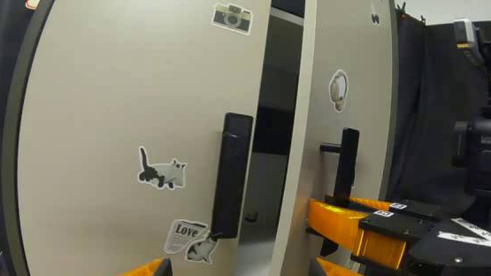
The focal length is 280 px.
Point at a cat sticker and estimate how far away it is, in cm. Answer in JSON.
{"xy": [163, 175], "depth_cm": 27.8}
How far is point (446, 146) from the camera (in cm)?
99.1
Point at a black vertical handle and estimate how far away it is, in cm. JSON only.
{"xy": [238, 122], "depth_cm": 27.3}
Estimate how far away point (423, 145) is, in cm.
107.0
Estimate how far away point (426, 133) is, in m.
1.07
